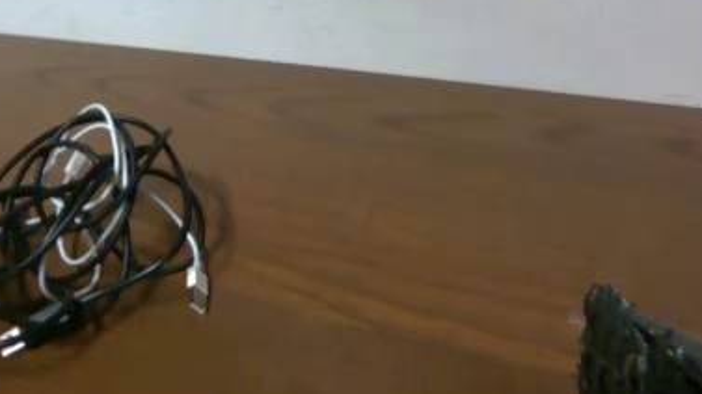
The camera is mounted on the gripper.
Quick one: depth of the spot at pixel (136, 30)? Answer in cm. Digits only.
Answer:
67.5
